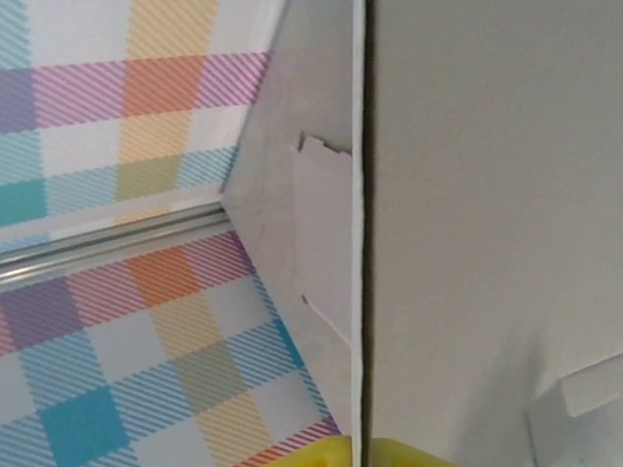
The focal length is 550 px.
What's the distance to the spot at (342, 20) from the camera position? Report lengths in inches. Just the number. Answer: 21.0
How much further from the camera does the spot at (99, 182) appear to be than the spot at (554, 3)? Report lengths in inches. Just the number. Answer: 15.5
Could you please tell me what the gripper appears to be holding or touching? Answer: It appears to be at the edge of a thin, greyish panel that looks like cardboard.
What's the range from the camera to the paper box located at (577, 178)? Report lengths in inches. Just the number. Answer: 14.0
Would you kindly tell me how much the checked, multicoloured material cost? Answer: I'm sorry, but I can't tell its price from a photo.
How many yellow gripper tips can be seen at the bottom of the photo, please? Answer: Two yellow tips.
